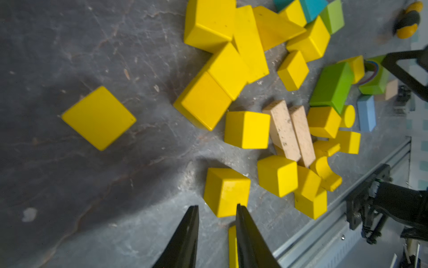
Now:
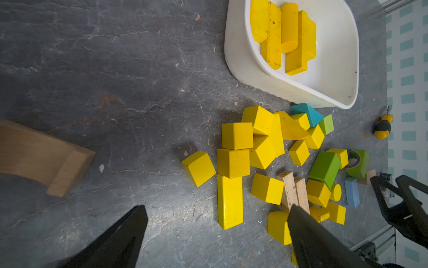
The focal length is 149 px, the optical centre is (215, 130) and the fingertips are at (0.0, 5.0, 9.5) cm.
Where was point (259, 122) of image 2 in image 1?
[206, 16]
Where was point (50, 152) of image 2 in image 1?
out of view
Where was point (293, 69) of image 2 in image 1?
out of view
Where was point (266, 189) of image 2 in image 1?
[241, 130]
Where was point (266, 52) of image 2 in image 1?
out of view
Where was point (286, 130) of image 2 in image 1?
[266, 32]
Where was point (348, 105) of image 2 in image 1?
out of view
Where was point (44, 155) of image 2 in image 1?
out of view
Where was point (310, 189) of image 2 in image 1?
[312, 119]
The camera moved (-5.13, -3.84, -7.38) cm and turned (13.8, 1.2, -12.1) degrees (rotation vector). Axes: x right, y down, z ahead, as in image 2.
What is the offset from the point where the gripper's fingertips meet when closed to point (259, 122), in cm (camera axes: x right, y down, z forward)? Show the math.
In image 1: (206, 16)
Lens distortion: small
With the camera's turn undone = (206, 16) rotated by (-13.8, -1.2, 12.1) degrees = (222, 65)
Disparity in y = 65 − 122 = -57 px
Pixels from centre = 65 − 130 = -65 px
Depth = (focal length × move down − pixels from centre × move ahead) / disparity = (149 × (-3.84) − (-65) × (-7.38)) / (-57) = (-572.16 − 479.7) / (-57) = -1051.86 / (-57) = 18.5 cm
Right of the camera = (x − centre x) × depth / focal length = (259 − 215) × 18.5 / 149 = 5.5 cm
Down from the camera = (y − centre y) × depth / focal length = (122 − 130) × 18.5 / 149 = -1.0 cm
From the fingertips = (right, down, depth) − fingertips = (5.5, -1.0, 18.5) − (0.0, 5.0, 9.5) = (5.5, -6.0, 9.0) cm
Between the fingers? no
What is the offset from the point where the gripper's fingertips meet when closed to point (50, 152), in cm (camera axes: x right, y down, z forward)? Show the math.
In image 1: out of view, so can't triangulate
Depth ≈ 11.2 cm
Right of the camera ≈ -12.4 cm
Down from the camera ≈ 1.5 cm
From the fingertips = (right, down, depth) − fingertips = (-12.4, 1.5, 11.2) − (0.0, 5.0, 9.5) = (-12.4, -3.5, 1.7) cm
Between the fingers? no
